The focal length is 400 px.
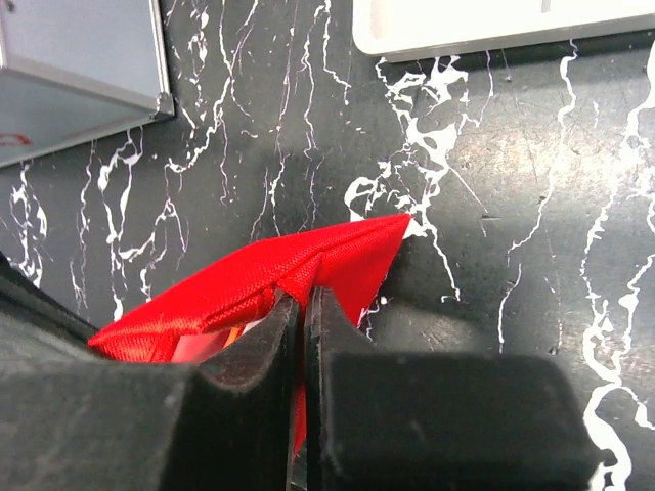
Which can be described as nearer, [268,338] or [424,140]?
[268,338]

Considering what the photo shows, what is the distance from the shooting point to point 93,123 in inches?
10.96

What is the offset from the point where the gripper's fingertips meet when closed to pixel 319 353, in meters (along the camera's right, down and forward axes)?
(0.006, 0.005, -0.066)

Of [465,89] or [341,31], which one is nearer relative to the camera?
[465,89]

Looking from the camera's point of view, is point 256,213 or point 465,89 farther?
point 256,213

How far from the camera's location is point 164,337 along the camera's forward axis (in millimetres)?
131

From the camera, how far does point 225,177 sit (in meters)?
0.276

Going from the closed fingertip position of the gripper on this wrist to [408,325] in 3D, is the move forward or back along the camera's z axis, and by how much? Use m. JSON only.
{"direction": "forward", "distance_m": 0.087}

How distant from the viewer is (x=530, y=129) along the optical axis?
0.666 feet

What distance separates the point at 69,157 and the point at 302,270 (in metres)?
0.297

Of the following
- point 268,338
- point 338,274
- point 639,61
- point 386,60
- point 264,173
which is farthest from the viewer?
point 264,173

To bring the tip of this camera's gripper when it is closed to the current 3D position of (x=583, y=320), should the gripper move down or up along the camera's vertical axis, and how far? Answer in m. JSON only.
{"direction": "down", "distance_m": 0.019}

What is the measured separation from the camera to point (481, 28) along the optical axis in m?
0.178

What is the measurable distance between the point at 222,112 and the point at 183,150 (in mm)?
42

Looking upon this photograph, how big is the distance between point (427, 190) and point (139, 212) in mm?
218

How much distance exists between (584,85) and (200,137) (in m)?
0.232

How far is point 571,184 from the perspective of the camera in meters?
0.198

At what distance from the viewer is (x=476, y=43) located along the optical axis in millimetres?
194

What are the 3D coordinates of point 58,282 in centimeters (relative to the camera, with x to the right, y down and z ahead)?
(-24.0, 3.0, 35.5)

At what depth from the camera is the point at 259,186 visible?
0.267 meters

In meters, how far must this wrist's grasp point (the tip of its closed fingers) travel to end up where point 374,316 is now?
0.105

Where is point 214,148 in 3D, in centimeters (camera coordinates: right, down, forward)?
(-7.9, -7.0, 27.8)

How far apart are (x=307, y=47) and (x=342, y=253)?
152 millimetres

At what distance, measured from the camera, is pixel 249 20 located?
0.848 ft

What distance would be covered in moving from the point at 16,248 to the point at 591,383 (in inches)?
18.29

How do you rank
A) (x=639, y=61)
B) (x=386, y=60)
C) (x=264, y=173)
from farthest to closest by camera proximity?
(x=264, y=173) > (x=386, y=60) > (x=639, y=61)

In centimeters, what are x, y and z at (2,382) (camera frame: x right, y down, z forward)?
(-2.6, 1.1, 3.2)
